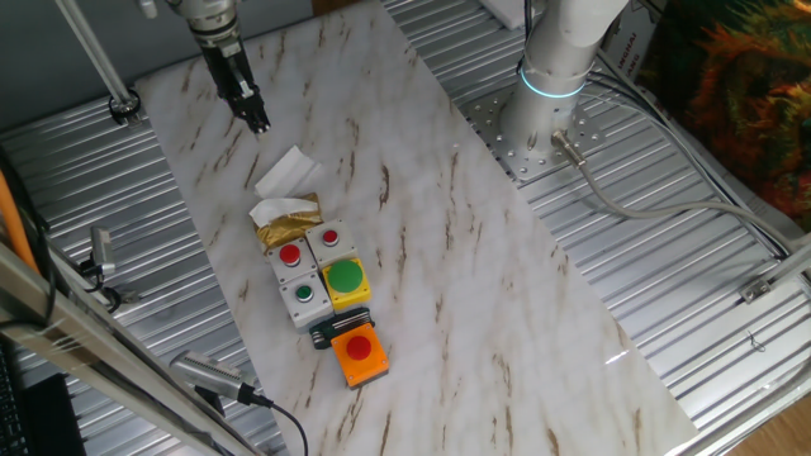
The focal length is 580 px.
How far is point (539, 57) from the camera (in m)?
1.034
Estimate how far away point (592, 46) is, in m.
0.997
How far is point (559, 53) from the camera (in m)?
1.001
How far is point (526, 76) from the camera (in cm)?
109.4
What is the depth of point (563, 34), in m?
0.963
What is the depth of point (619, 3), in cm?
91.5
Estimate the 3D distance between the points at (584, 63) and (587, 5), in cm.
14.8
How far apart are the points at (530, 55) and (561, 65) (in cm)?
6.5
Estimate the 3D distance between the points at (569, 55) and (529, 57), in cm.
8.5
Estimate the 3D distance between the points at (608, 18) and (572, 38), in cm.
6.3
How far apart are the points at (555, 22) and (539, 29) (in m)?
0.055
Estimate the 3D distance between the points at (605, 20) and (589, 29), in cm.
2.6
